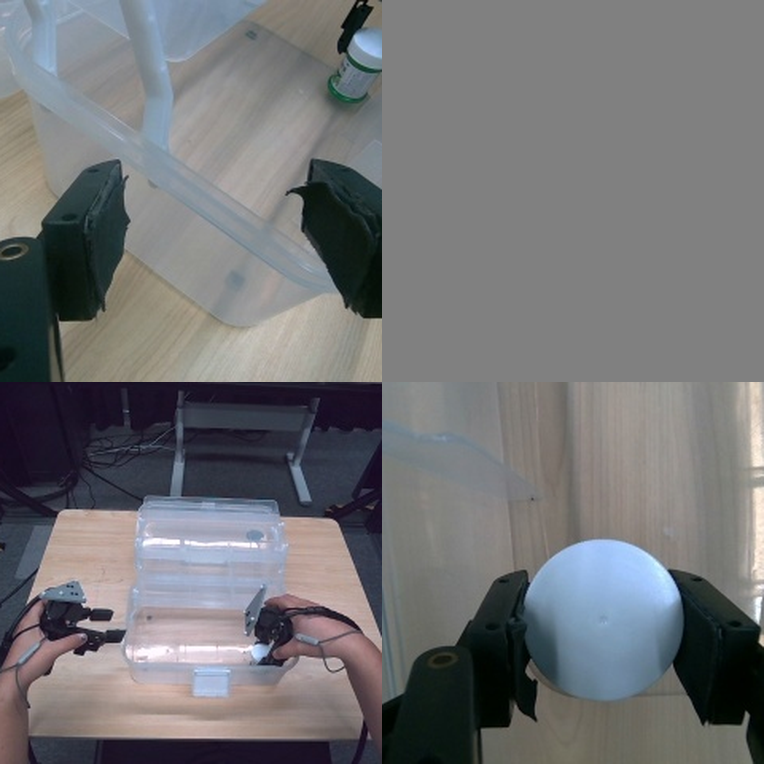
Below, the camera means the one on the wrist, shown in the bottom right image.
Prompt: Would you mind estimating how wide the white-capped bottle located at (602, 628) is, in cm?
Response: Probably around 3.8 centimeters.

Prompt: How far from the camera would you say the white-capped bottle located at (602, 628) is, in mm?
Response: It's about 81 millimeters away.

